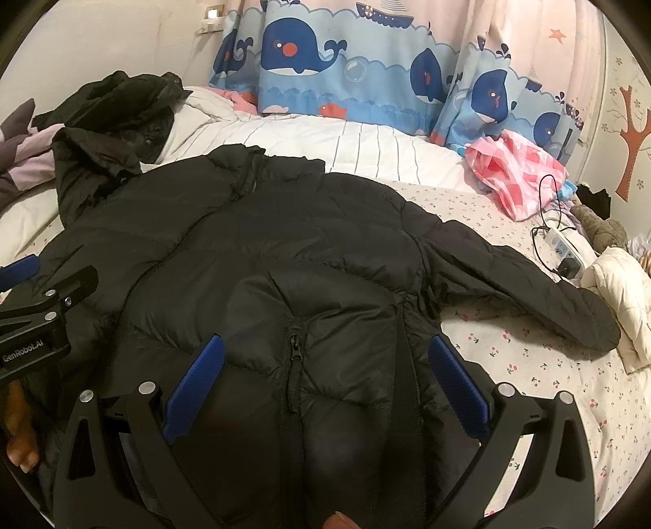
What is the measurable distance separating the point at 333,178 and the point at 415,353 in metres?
0.322

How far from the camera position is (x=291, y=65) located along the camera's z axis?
0.659 meters

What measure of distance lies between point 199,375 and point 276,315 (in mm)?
94

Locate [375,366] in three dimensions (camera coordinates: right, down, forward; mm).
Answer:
(39, 75, 174)

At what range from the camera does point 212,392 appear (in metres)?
0.130

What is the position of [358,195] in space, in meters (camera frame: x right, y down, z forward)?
(0.054, -0.106, 0.370)

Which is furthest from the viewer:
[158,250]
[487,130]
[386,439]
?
[487,130]

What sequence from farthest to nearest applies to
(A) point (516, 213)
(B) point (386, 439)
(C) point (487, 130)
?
(C) point (487, 130)
(A) point (516, 213)
(B) point (386, 439)

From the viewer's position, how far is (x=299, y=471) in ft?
0.362

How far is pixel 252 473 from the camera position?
0.322ft

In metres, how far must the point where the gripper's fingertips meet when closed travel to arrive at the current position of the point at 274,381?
0.053

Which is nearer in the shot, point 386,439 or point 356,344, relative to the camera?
point 386,439

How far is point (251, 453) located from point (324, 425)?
5.1 cm

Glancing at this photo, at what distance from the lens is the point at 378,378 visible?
0.168 meters

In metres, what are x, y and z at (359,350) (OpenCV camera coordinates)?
(0.026, 0.063, 0.177)

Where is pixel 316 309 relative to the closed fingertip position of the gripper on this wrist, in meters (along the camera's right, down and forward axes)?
(-0.006, -0.002, 0.062)

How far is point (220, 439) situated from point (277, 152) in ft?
1.922

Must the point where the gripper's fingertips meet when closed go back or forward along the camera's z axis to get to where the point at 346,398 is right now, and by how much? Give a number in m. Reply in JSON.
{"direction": "forward", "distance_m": 0.026}

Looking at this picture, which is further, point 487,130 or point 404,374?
point 487,130

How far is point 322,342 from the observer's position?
0.178m

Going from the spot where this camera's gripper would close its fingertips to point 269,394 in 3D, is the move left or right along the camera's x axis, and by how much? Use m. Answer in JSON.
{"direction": "left", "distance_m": 0.035}

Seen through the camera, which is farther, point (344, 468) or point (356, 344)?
point (356, 344)

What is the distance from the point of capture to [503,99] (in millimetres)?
564

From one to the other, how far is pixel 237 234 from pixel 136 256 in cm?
11.2

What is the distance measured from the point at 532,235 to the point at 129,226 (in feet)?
2.589

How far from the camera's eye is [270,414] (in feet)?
0.424

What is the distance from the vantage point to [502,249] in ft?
1.031
